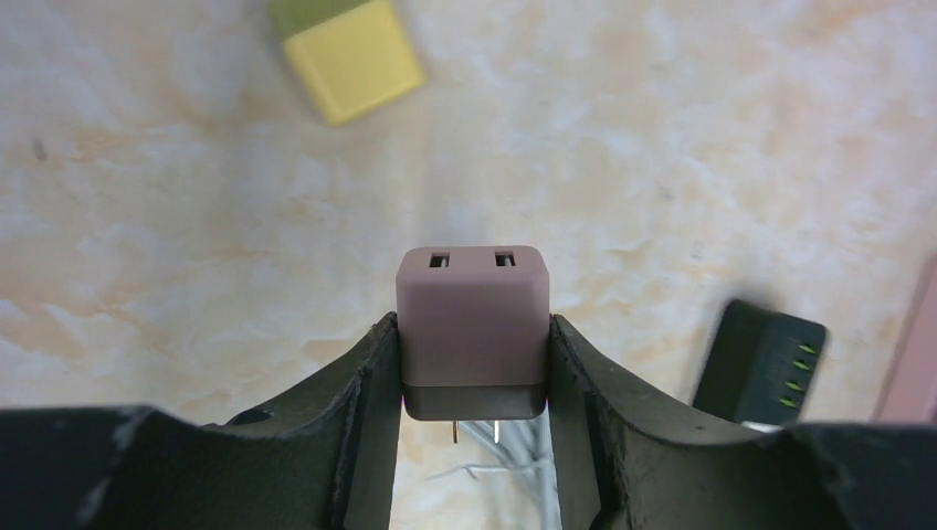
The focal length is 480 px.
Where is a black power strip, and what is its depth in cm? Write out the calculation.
Position in the image: (759, 370)
Edge pixels: (710, 351), (809, 384)
Size in pixels = √((809 − 710)² + (384 − 351)²) = 104 px
Real size ≈ 5.5 cm
Distance = focal length × real size / size in pixels = 480 × 5.5 / 104 = 25.4 cm
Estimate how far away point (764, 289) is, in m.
0.28
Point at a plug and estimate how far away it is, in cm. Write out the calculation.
Position in the image: (473, 289)
Edge pixels: (399, 335), (548, 332)
Size in pixels = √((548 − 399)² + (335 − 332)²) = 149 px
Real size ≈ 3.9 cm
Distance = focal length × real size / size in pixels = 480 × 3.9 / 149 = 12.6 cm
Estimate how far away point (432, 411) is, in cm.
13.0
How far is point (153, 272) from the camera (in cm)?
18.1
